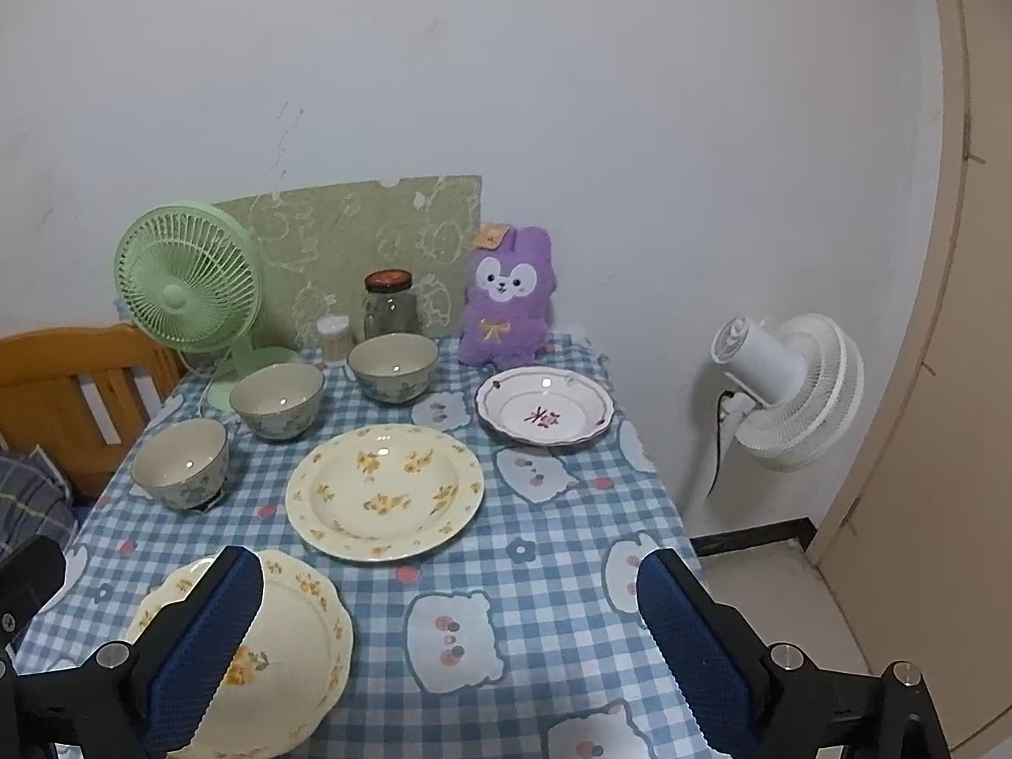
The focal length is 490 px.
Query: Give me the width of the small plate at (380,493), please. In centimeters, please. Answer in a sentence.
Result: Width-wise, the small plate at (380,493) comes in at 20 cm.
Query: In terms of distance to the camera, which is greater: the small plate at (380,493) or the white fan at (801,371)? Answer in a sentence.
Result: Between the small plate at (380,493) and the white fan at (801,371), the more distant from the lens is the white fan.
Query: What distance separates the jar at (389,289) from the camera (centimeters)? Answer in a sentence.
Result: Seen from the camera, the jar at (389,289) lies at a depth of 68 cm.
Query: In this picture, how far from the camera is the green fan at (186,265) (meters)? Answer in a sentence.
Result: The green fan at (186,265) appears at a camera distance of 0.50 m.
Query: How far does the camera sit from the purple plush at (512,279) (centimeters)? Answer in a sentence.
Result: The distance between the lens and the purple plush at (512,279) is 68 cm.
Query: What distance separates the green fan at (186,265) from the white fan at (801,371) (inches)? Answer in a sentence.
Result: The distance separating the green fan at (186,265) and the white fan at (801,371) is roughly 36 in.
